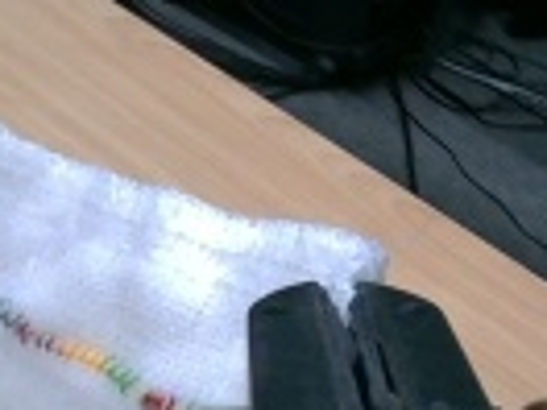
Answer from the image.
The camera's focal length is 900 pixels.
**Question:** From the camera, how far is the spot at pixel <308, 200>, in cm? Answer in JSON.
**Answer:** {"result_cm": 45.3}

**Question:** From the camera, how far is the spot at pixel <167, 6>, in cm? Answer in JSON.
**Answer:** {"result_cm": 186.4}

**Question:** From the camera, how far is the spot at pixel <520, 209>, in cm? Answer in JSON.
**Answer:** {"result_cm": 168.6}

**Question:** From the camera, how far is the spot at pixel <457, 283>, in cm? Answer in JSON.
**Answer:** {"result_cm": 42.6}

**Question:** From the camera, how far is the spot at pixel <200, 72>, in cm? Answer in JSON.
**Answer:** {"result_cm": 52.8}

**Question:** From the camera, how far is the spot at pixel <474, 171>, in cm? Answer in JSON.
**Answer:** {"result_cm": 175.2}

